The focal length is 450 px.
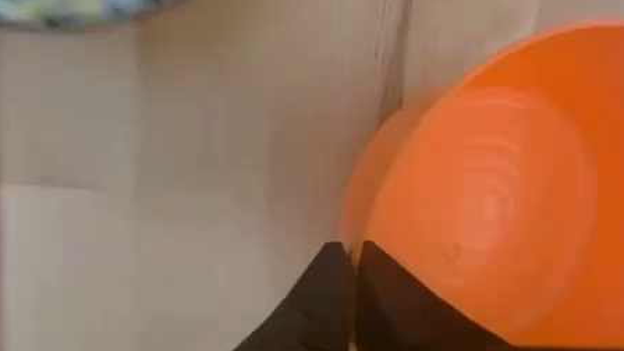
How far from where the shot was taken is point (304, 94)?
16.1 centimetres

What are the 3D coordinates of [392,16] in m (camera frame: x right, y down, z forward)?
(0.028, -0.056, 0.160)

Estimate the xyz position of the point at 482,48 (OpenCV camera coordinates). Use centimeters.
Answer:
(6.2, -4.6, 16.6)

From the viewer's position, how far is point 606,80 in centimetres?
13.6

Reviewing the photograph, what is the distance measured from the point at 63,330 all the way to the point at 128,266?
35mm

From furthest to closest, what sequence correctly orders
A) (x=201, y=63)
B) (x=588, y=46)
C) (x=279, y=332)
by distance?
(x=201, y=63)
(x=588, y=46)
(x=279, y=332)

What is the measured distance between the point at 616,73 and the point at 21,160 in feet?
0.632

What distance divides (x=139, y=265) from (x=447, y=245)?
11.0 centimetres

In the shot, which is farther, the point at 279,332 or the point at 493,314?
the point at 493,314

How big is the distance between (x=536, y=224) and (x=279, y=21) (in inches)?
4.52

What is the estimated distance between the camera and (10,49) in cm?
14.8

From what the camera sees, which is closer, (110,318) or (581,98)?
(581,98)

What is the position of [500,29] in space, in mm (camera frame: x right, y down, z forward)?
(68, -53, 165)

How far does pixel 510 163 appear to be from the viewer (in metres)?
0.154

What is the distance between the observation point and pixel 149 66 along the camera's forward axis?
154 mm

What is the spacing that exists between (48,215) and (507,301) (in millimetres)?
167

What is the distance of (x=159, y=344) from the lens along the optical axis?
170 millimetres

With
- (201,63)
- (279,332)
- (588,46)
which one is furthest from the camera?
(201,63)

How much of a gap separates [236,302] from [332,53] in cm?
9.9

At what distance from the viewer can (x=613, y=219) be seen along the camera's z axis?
156 millimetres

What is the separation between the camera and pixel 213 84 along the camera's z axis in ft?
0.515

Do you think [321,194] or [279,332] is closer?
[279,332]

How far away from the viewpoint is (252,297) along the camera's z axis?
17.1 centimetres
